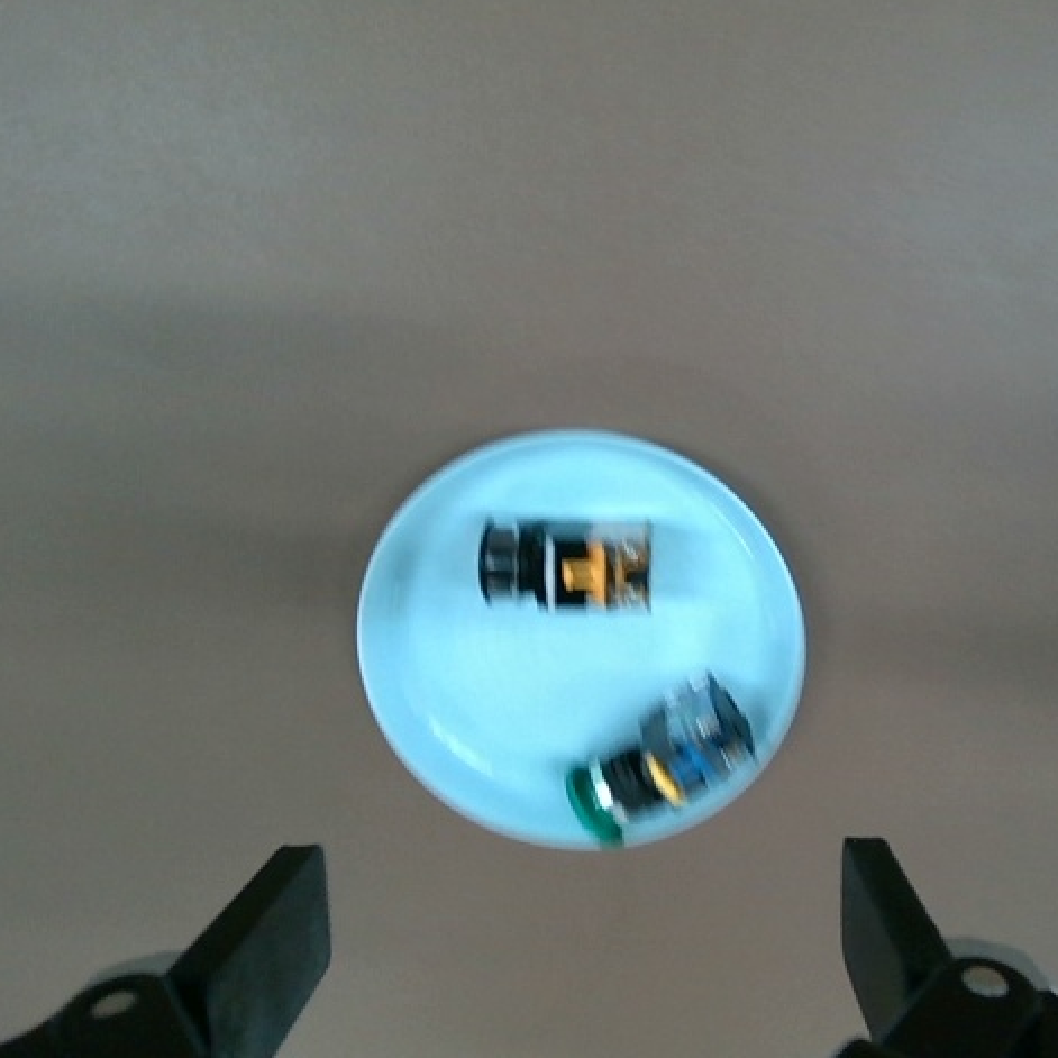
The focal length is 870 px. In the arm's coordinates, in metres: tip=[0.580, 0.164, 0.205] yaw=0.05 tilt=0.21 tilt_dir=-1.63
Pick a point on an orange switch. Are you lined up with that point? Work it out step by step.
Orange switch: pixel (567, 567)
Where the gripper would land: (629, 547)
Offset right in the image ≈ -0.023 m
Offset up in the image ≈ -0.004 m
Image right, in the arm's axes = (cos(yaw), sin(yaw)) = (cos(0.05), sin(0.05)) = (0.999, 0.050)
Image up, in the arm's axes = (-sin(yaw), cos(yaw)) = (-0.050, 0.999)
Move = offset right · image right + offset up · image up = -0.023 · (0.999, 0.050) + (-0.004) · (-0.050, 0.999) = (-0.023, -0.005) m
New position = tip + move = (0.580, 0.164) + (-0.023, -0.005) = (0.557, 0.159) m
Length of the move = √((-0.023)² + (-0.005)²) = 0.024 m
Lined up (within 0.02 m)? 0.024 ≥ 0.02, so no
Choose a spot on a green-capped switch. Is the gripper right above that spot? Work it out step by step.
Green-capped switch: pixel (661, 767)
Where the gripper would land: (629, 547)
Offset right in the image ≈ 0.012 m
Offset up in the image ≈ -0.092 m
Image right, in the arm's axes = (cos(yaw), sin(yaw)) = (cos(0.05), sin(0.05)) = (0.999, 0.050)
Image up, in the arm's axes = (-sin(yaw), cos(yaw)) = (-0.050, 0.999)
Move = offset right · image right + offset up · image up = 0.012 · (0.999, 0.050) + (-0.092) · (-0.050, 0.999) = (0.017, -0.091) m
New position = tip + move = (0.580, 0.164) + (0.017, -0.091) = (0.597, 0.073) m
Length of the move = √(0.017² + (-0.091)²) = 0.093 m
Lined up (within 0.02 m)? 0.093 ≥ 0.02, so no
